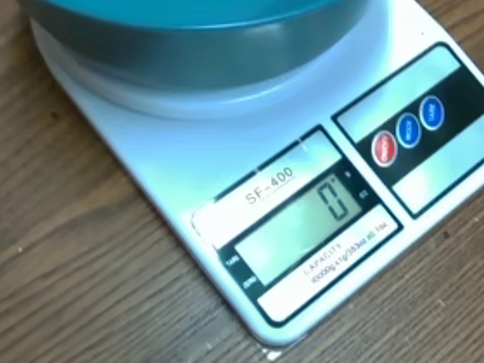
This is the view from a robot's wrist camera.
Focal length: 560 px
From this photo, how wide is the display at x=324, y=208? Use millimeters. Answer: Looks like 20 millimeters.
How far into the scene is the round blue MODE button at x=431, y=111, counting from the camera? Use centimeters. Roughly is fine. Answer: I'd say 25 centimeters.
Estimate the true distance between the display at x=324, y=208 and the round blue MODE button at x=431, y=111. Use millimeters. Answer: That's roughly 66 millimeters.
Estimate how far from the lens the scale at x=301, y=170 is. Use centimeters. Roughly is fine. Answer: The scale at x=301, y=170 sits about 23 centimeters away.
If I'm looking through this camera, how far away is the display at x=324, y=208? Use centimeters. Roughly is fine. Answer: It's roughly 23 centimeters from the lens.
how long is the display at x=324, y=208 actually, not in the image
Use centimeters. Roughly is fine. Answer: It comes to about 5 centimeters.
